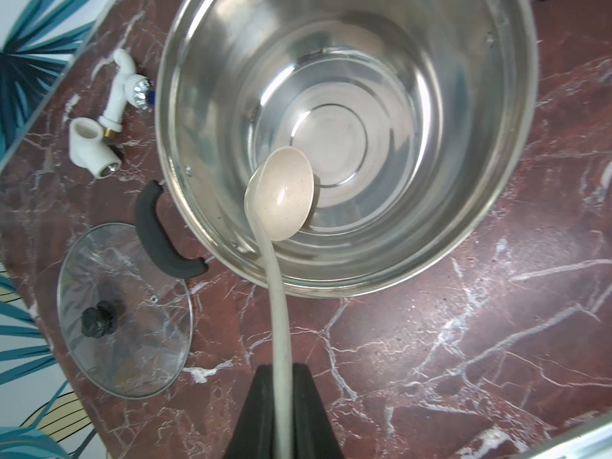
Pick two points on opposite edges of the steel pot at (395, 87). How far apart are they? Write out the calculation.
Actual size: about 25.1 cm
Edge pixels: (158, 148), (522, 148)
Size in pixels = 522 - 158 = 364 px
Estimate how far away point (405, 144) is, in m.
0.270
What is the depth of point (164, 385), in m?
0.369
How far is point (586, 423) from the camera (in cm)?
24.6
